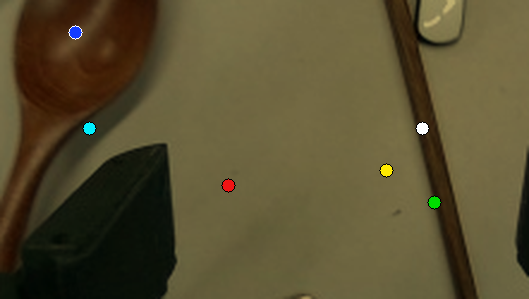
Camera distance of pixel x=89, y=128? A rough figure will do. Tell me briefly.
17 centimeters.

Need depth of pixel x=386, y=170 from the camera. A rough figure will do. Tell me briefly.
I'd say 17 centimeters.

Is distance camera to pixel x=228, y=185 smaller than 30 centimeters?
yes

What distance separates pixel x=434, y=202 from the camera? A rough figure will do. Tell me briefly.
It's about 17 centimeters away.

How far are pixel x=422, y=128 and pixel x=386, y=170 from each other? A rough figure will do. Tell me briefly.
Around 2 centimeters, point to point.

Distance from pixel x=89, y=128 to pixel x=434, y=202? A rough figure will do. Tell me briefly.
I'd say 11 centimeters.

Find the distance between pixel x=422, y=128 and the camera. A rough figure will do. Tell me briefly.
Its depth is about 17 centimeters.

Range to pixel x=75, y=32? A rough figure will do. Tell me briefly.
16 centimeters.

